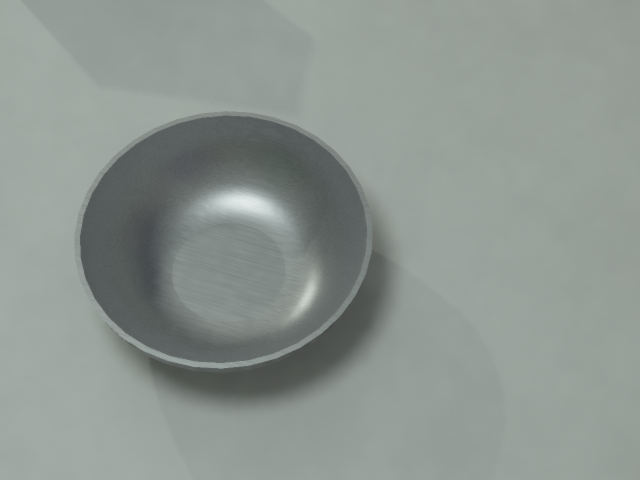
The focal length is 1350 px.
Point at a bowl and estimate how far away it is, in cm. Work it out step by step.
Position in the image: (223, 241)
Endpoints: (80, 277), (368, 205)
Apparent size = √((368 − 80)² + (277 − 205)²) = 297 px
True size ≈ 15.9 cm
Depth = focal length × true size / apparent size = 1350 × 15.9 / 297 = 72.3 cm
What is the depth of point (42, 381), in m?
0.734
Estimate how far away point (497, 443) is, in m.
0.715
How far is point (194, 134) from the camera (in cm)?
77.2
